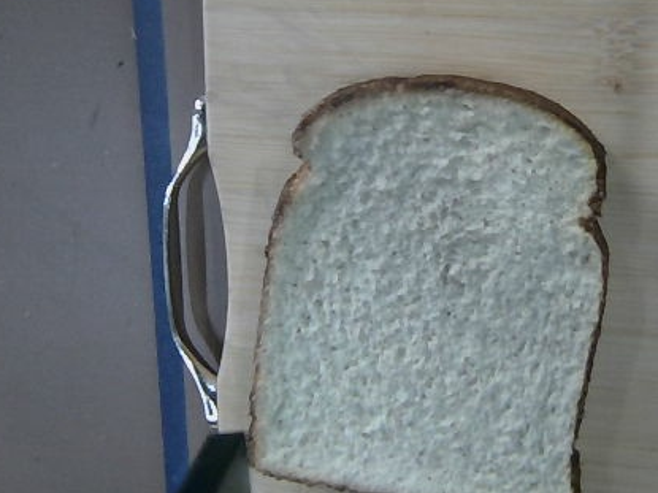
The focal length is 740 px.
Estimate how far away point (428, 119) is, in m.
0.20
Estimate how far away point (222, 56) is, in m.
0.22
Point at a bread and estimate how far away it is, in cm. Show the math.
Location: (436, 251)
Edge pixels: (265, 271), (600, 313)
Span in pixels = sqrt((600 - 265)**2 + (313 - 271)**2) = 338 px
Real span ~ 9.8 cm
Depth = focal length * real span / span in pixels = 740 * 9.8 / 338 = 21.5 cm
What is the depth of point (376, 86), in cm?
20.6
